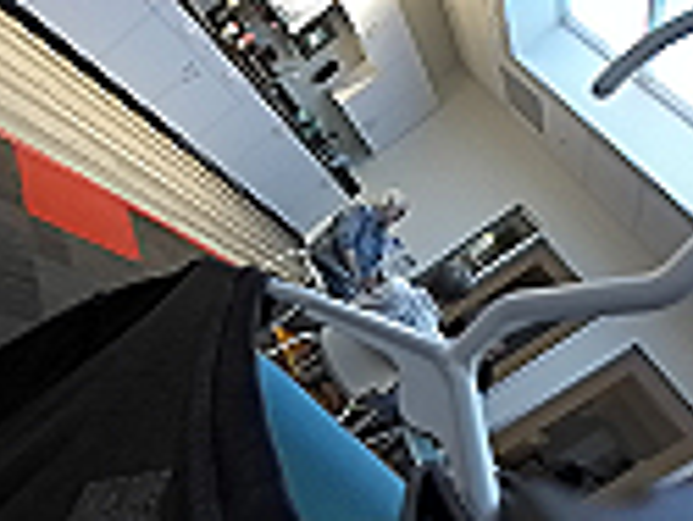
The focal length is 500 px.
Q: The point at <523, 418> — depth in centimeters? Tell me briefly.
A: 410 centimetres.
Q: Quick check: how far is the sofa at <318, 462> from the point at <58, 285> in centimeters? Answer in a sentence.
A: That's roughly 156 centimetres.
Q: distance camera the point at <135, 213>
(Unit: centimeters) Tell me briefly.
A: Roughly 314 centimetres.
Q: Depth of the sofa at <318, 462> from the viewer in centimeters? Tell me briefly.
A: Maybe 112 centimetres.
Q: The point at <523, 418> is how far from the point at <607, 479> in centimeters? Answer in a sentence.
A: They're about 74 centimetres apart.
